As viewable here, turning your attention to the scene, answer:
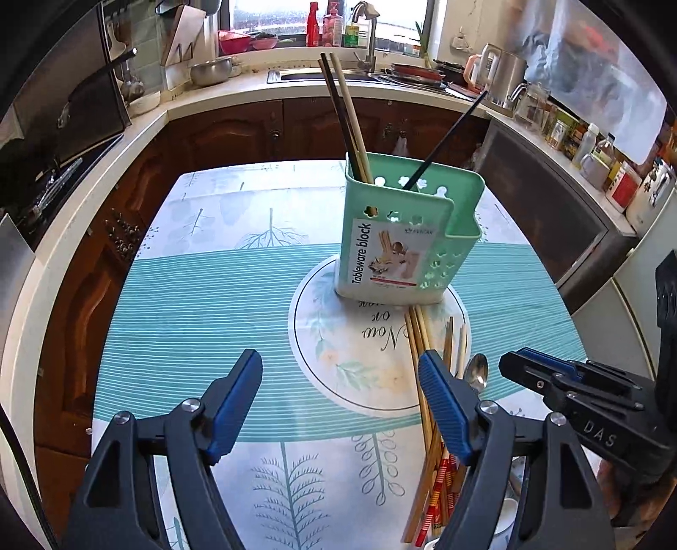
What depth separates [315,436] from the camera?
20.0 cm

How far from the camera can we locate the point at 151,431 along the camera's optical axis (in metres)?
0.06

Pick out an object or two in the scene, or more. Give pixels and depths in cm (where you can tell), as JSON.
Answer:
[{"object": "sink", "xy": [303, 76]}, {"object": "teal striped cloth", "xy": [203, 305], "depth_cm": 26.8}, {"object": "dark chopstick", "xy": [342, 114]}, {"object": "green utensil holder", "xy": [406, 237], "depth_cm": 20.3}]

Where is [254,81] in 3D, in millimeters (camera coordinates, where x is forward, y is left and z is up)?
(645, 278, 700)

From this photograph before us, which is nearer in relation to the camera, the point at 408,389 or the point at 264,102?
the point at 408,389

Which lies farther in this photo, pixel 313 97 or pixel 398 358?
pixel 313 97

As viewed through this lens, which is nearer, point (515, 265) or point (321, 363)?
point (321, 363)

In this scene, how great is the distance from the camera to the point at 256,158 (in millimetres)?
715

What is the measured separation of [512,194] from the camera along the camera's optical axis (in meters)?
0.70

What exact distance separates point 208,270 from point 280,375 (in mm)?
162

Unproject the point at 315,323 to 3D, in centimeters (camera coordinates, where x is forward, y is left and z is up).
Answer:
(26.6, 2.1, -3.7)

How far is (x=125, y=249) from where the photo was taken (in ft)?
1.26

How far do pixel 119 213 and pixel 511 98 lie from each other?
4.159 feet

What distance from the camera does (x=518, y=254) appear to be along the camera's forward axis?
1.176 ft

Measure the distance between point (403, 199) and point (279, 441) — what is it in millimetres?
221

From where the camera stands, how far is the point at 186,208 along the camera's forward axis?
367mm

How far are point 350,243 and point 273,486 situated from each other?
8.73 inches

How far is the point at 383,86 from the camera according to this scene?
61.9 cm
